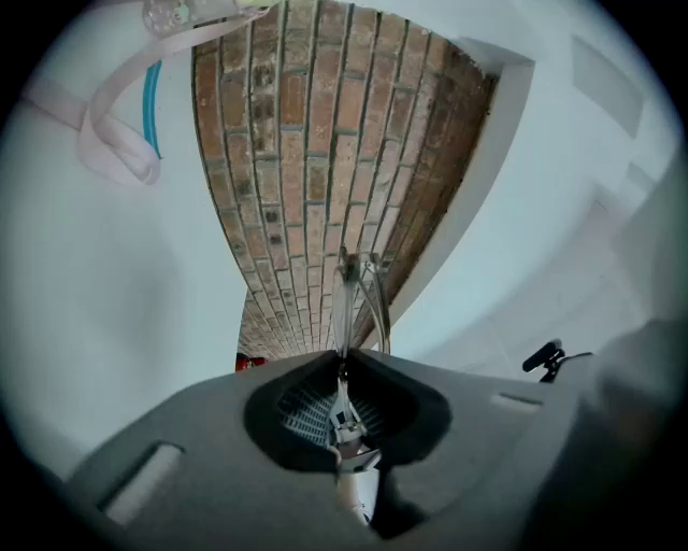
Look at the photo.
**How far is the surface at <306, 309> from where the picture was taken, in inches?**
Close to 31.7 inches.

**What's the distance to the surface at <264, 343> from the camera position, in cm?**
It's 104.9 centimetres away.

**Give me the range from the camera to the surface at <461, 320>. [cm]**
I'd say 96.3 centimetres.

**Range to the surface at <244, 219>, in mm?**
Approximately 391 millimetres.

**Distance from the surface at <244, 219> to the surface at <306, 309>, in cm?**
Estimated: 53.7 centimetres.

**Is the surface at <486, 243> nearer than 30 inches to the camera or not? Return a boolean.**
True

